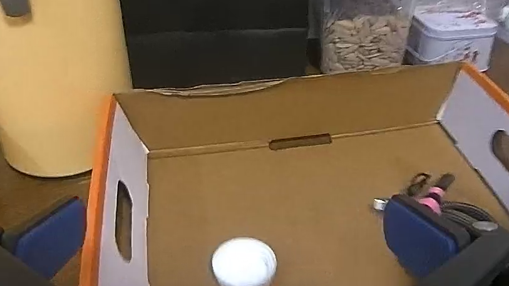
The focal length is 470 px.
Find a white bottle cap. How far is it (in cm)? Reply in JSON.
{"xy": [243, 268], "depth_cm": 28.4}
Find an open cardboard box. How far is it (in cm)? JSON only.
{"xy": [302, 129], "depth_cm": 41.9}
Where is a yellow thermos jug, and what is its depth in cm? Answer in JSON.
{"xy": [32, 17], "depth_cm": 31.5}
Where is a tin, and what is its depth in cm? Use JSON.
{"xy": [452, 39], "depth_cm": 50.4}
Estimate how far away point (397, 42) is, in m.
0.503
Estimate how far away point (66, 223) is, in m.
0.123
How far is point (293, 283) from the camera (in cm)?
29.3
